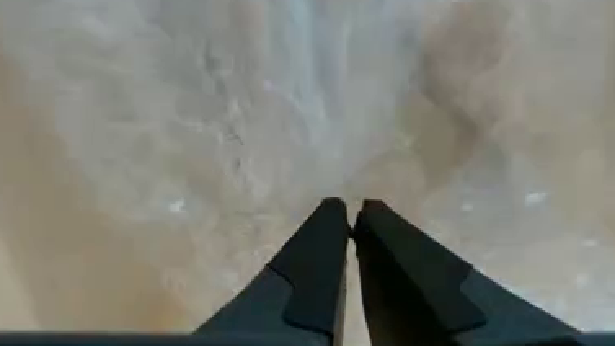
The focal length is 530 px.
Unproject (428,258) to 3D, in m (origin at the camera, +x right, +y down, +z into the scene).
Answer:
(0.018, 0.013, 0.079)

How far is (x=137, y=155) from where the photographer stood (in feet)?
0.456

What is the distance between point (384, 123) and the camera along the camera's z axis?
0.456 ft

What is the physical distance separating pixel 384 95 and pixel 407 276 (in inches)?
2.85

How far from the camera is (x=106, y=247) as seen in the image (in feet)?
0.483

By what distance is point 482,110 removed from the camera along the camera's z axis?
0.139 meters

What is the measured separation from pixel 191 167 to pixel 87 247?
0.037 metres

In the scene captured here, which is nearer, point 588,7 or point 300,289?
point 300,289

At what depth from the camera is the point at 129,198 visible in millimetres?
143

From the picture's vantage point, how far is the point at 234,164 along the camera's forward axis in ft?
0.462

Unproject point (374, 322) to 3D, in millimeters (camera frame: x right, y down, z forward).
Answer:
(12, 26, 92)

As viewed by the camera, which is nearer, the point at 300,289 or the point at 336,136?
the point at 300,289

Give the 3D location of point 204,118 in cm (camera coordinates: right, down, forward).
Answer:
(-2.6, -1.4, 13.6)

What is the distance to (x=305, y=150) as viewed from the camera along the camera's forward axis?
14.1cm

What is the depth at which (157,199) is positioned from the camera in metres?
0.143

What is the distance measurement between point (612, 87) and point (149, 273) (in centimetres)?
13.7

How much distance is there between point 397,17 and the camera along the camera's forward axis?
13.0 cm

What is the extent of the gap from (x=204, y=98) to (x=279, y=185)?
3.0 cm

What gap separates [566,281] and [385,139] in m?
0.072

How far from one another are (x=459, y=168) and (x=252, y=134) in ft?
0.187

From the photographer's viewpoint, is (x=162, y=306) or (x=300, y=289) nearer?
(x=300, y=289)
